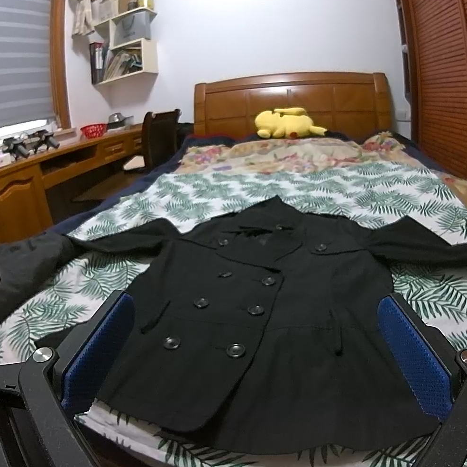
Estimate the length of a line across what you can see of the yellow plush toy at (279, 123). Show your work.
Physical size ≈ 37.7 cm
Edges: (255, 125), (312, 121)
Apparent size = √((312 - 255)² + (125 - 121)²) = 57 px
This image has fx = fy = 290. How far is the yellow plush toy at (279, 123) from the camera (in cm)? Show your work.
Distance from the camera = focal length · physical size / apparent size = 290 · 37.7 / 57 = 191.8 cm
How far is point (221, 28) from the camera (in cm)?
196.4
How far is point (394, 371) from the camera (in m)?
0.265
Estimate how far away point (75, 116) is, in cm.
189.1
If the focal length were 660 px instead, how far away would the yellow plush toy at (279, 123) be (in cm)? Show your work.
Distance from the camera = focal length · physical size / apparent size = 660 · 37.7 / 57 = 436.5 cm
